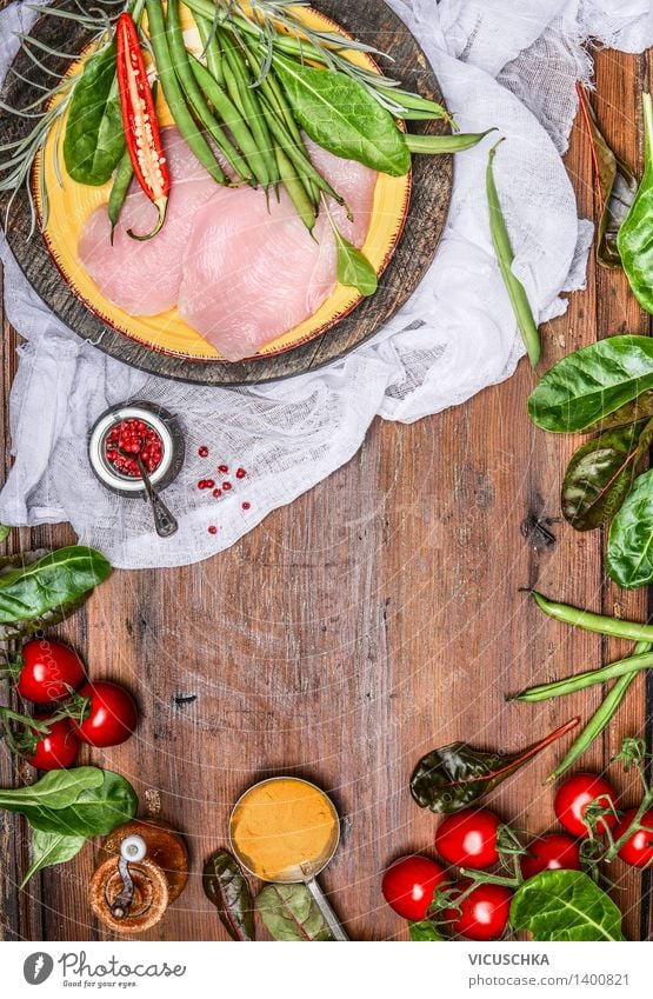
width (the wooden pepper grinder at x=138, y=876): 2.0 inches
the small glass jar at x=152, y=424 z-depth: 25.4 inches
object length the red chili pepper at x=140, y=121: 4.6 inches
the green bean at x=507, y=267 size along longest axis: 4.9 inches
